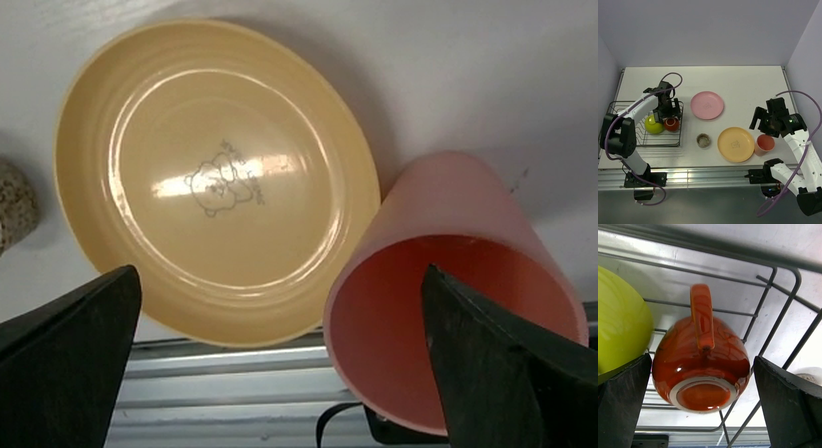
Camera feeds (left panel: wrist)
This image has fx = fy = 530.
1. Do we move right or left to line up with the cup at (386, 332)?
right
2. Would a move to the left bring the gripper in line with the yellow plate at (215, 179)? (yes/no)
Yes.
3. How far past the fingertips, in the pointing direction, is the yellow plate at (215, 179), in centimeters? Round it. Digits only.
14
